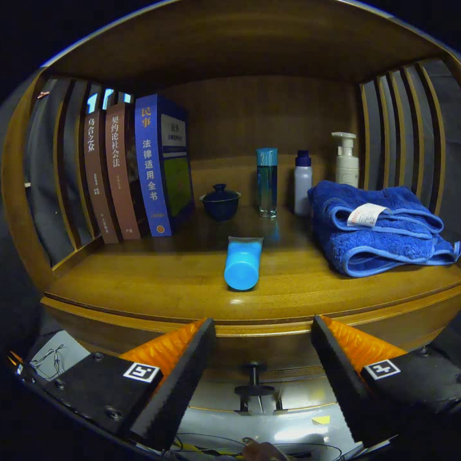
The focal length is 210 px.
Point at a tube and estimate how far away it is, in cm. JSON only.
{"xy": [243, 262], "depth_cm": 16.4}
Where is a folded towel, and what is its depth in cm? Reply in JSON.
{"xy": [379, 238], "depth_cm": 17.8}
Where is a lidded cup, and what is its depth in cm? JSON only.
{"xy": [221, 202], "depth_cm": 33.7}
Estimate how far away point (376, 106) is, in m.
0.310
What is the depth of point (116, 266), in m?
0.215
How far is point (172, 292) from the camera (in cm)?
17.6
